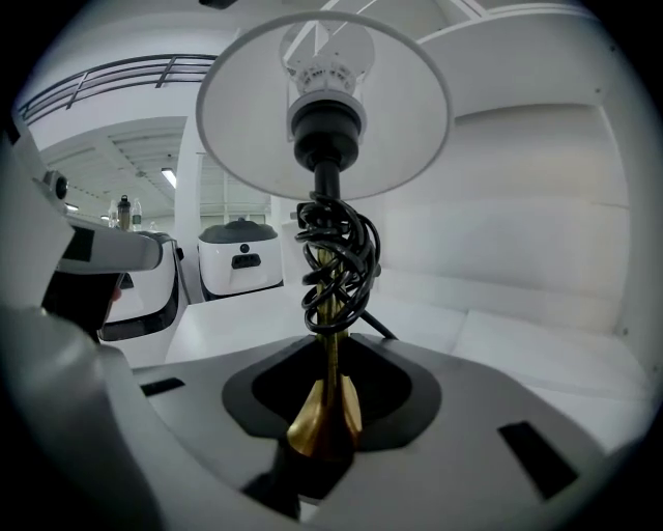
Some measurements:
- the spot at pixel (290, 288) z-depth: 23.2 in
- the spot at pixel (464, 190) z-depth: 11.8 in
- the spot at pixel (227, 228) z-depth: 31.5 in
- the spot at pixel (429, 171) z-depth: 14.2 in
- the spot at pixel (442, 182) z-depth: 13.3 in
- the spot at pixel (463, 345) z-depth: 8.3 in
